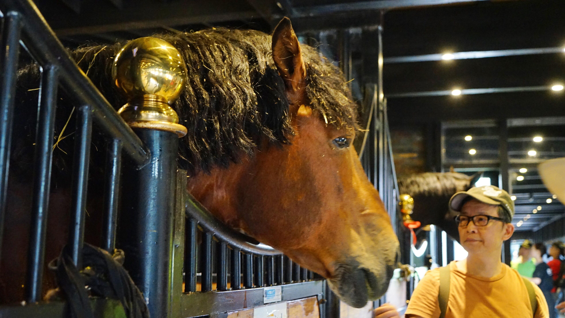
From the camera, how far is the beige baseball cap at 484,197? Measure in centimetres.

That's 210.6 centimetres.

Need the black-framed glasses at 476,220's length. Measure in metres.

Estimated 0.150 metres.

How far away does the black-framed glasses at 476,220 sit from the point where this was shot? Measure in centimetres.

About 211.2 centimetres from the camera.

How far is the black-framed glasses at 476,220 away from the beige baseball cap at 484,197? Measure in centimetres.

7.4 centimetres or so.

